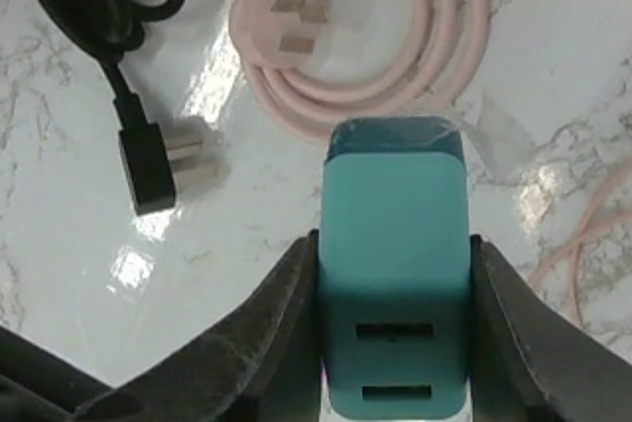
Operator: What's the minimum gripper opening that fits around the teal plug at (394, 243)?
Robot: about 0.025 m
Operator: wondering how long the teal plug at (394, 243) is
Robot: about 0.055 m
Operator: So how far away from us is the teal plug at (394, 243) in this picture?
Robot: about 0.129 m
